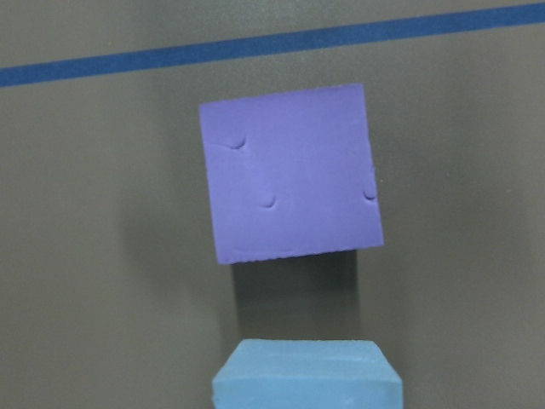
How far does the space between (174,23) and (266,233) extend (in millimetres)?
133

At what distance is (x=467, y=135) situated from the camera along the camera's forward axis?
0.654ft

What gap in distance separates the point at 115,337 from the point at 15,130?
0.123 metres

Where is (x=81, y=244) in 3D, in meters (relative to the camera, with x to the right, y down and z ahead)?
(-0.102, 0.022, 0.209)

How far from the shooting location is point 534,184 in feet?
0.650

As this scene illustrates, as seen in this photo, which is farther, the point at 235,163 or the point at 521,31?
the point at 521,31

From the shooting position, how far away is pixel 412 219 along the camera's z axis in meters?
0.201

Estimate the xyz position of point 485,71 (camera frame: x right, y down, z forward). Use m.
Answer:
(0.108, -0.067, 0.199)

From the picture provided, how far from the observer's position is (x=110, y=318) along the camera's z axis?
0.208 m

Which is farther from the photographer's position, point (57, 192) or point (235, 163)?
point (57, 192)

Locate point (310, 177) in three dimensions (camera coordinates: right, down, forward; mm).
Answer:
(14, -9, 142)

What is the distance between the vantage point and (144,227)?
0.207m

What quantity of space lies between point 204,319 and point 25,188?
0.390 ft

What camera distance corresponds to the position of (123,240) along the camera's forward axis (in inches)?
8.18

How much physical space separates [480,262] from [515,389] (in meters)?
0.067

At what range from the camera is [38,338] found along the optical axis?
0.210m

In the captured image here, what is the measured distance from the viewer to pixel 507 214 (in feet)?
0.652

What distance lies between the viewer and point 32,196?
21.0cm

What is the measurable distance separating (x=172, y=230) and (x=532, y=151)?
0.619 ft

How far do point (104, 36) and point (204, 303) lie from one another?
5.94 inches

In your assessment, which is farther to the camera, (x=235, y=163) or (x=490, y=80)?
(x=490, y=80)
